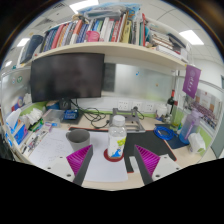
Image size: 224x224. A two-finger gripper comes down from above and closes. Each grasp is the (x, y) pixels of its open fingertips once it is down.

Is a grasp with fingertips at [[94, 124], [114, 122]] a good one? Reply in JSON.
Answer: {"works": false, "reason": "finger_hits_object"}

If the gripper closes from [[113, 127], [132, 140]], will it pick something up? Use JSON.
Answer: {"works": false, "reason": "finger_hits_object"}

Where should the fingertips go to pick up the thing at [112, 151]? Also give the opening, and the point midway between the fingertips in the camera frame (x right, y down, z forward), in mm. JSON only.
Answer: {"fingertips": [[109, 122], [127, 132]], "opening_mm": 75, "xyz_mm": [16, 49, 275]}

